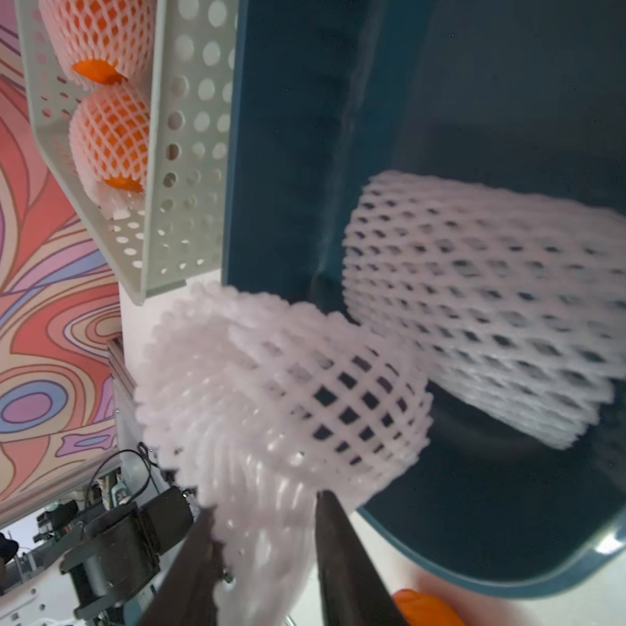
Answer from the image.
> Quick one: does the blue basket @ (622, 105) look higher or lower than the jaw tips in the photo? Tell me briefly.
The blue basket @ (622, 105) is higher in the photo.
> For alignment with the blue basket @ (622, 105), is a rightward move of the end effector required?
Yes.
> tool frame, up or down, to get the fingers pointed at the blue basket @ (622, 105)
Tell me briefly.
Move the gripper up.
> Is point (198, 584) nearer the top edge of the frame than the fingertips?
No.
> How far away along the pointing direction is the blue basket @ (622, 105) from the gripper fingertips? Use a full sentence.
The forward offset of the blue basket @ (622, 105) from the gripper's fingertips along the gripper's axis is 6.4 cm.
